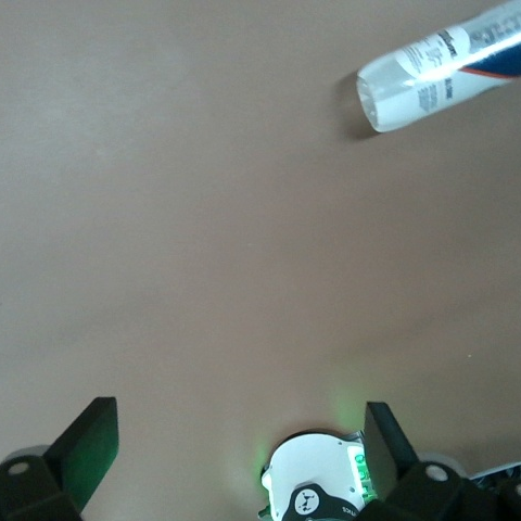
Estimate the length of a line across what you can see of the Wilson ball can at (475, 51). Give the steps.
Actual size ≈ 7.1 cm
Edge pixels: (463, 21), (491, 88)
Apparent size = sqrt((491 - 463)^2 + (88 - 21)^2) = 73 px
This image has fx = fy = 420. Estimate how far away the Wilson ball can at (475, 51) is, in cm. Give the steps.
Depth = focal length * actual size / apparent size = 420 * 7.1 / 73 = 40.8 cm
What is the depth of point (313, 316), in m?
0.608
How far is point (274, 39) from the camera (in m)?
0.458
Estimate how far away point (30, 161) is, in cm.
50.2
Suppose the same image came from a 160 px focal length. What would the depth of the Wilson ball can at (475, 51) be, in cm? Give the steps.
Depth = focal length * actual size / apparent size = 160 * 7.1 / 73 = 15.6 cm
